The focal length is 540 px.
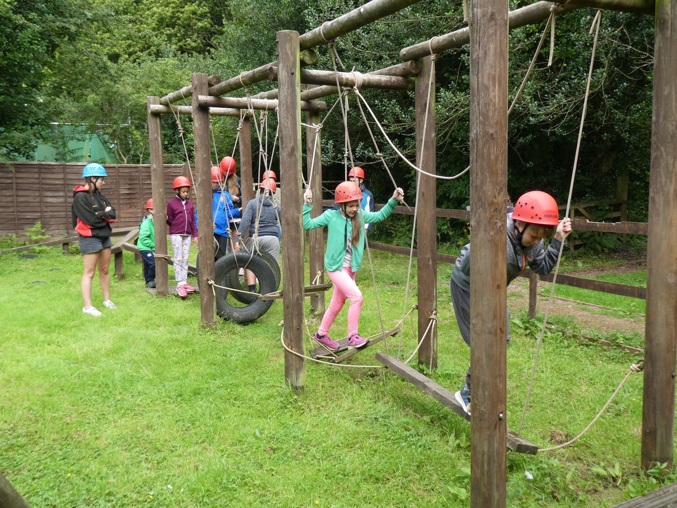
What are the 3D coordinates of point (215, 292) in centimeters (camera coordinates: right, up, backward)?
(-149, -47, -662)

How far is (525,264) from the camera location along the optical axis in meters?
3.60

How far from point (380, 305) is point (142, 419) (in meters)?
4.15

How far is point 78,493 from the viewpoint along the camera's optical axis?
3.21 metres

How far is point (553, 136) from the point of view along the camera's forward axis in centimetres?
1067

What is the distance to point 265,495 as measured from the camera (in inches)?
127

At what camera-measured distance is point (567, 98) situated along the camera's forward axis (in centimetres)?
935

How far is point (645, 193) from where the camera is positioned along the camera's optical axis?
1415 cm

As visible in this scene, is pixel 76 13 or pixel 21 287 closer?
pixel 21 287

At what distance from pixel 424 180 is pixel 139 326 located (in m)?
3.91

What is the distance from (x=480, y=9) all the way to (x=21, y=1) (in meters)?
13.0

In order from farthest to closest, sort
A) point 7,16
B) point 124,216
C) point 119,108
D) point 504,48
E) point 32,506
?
point 119,108 > point 124,216 > point 7,16 > point 32,506 > point 504,48

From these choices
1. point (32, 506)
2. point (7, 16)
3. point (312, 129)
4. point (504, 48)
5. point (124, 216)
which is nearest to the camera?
point (504, 48)

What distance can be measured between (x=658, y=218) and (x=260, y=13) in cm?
1195

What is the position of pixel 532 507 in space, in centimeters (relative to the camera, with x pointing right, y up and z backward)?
(106, -139, -296)

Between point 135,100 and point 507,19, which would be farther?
point 135,100

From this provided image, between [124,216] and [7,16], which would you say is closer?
[7,16]

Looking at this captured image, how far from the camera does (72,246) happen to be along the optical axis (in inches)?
515

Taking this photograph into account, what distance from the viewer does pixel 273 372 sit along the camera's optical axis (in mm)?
5043

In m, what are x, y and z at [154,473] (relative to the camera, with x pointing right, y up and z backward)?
(-1.16, -1.38, -3.42)

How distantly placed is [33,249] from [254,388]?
9943 mm

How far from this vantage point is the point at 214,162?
56.9 ft

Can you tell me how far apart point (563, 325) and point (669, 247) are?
3223mm
